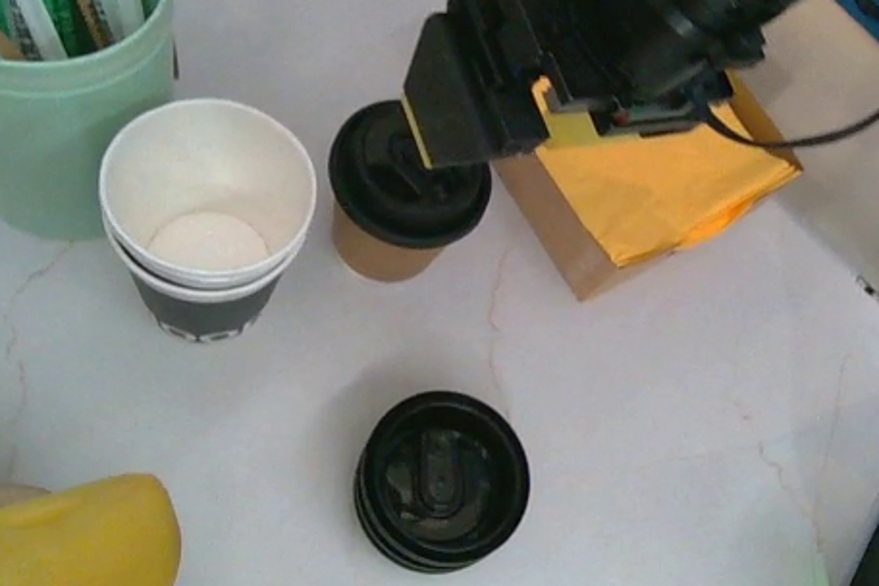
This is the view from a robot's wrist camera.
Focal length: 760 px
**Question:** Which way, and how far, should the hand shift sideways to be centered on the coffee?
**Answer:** 7.4 cm left

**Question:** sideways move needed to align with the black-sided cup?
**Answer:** 17.6 cm left

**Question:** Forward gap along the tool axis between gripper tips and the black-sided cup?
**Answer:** 28.9 cm

